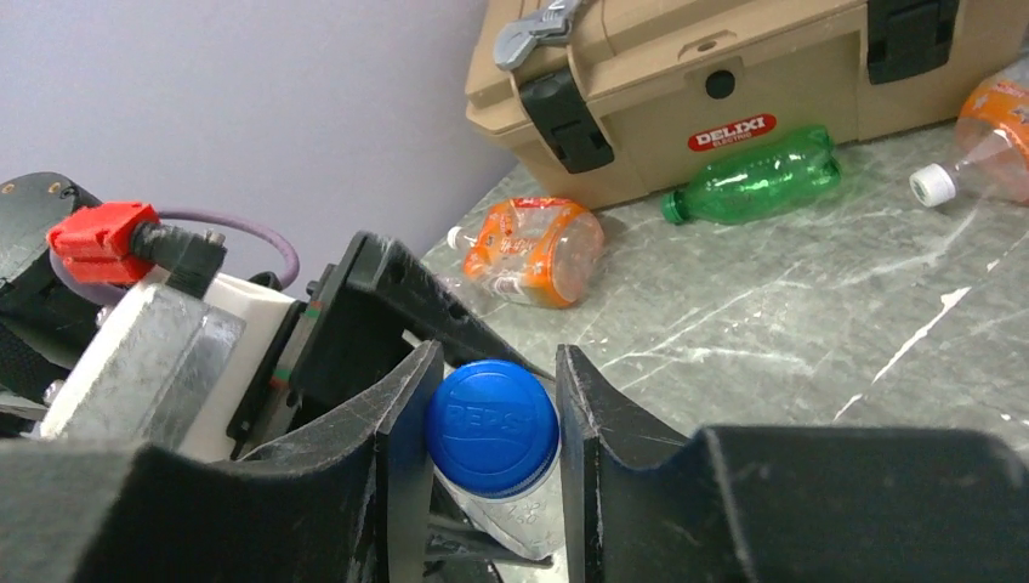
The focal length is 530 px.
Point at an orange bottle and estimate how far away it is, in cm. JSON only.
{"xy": [534, 249], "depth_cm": 55.0}
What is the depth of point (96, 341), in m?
0.122
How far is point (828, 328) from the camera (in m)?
0.425
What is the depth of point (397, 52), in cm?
60.1
